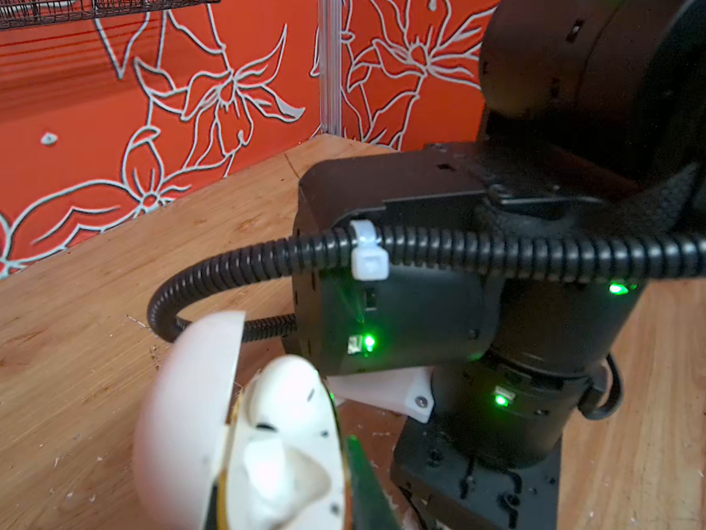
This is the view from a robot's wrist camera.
Depth reading at the point at (141, 471)? Use a full sentence.
Along the camera's viewing axis, the point at (141, 471) is 6.5 cm out.
Depth of the point at (86, 33) from the viewer? Use a full sentence.
Seen from the camera, the point at (86, 33) lies at a depth of 47.0 cm.
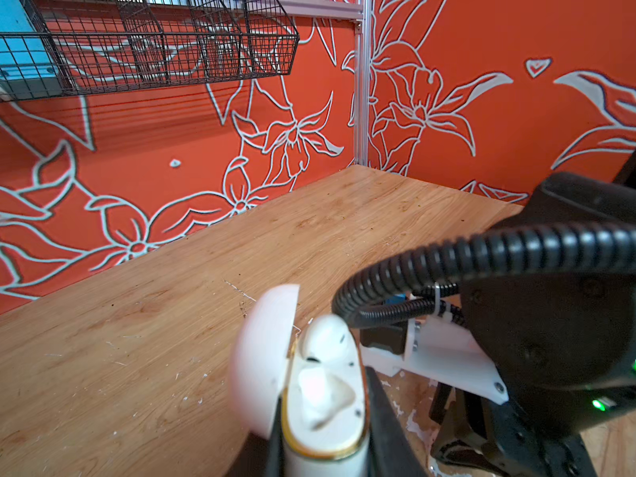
Depth reading at the point at (621, 126)? Use a full sentence.
Along the camera's viewing axis, the point at (621, 126) is 48.1 cm out.
Depth of the open white charging case at (322, 413) from the viewer? Use a full sentence.
Seen from the camera, the open white charging case at (322, 413) lies at a depth of 6.8 cm.
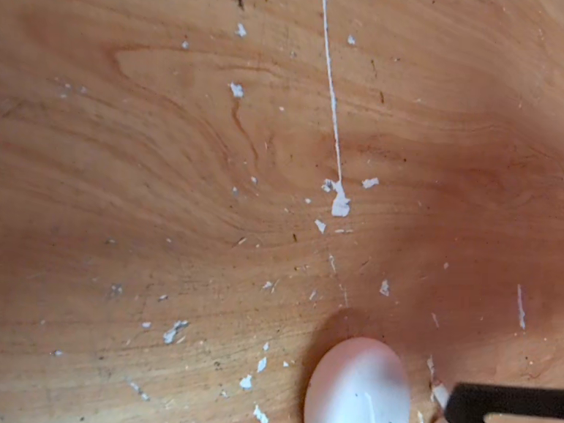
Depth reading at the closed white oval charging case at (357, 407)? Use a full sentence.
Along the camera's viewing axis, the closed white oval charging case at (357, 407) is 16.7 cm out.
Depth of the point at (195, 416) from the viewer? Use a full sentence.
Seen from the camera, the point at (195, 416) lies at a depth of 14.9 cm.
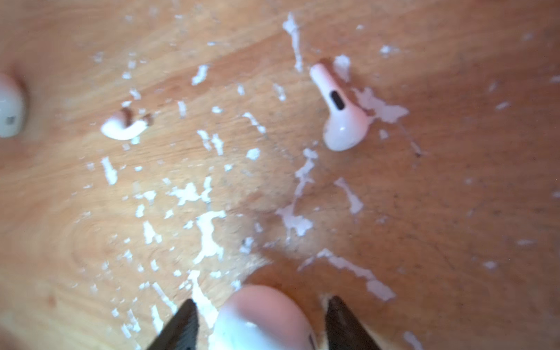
Depth reading at the point at (272, 196)? Use a full sentence.
Along the camera's viewing axis, the point at (272, 196) is 11.1 cm out.
Depth of the rounded white charging case at (262, 338) from the viewer? Use a full sentence.
Seen from the camera, the rounded white charging case at (262, 338) lies at a depth of 9.6 cm.
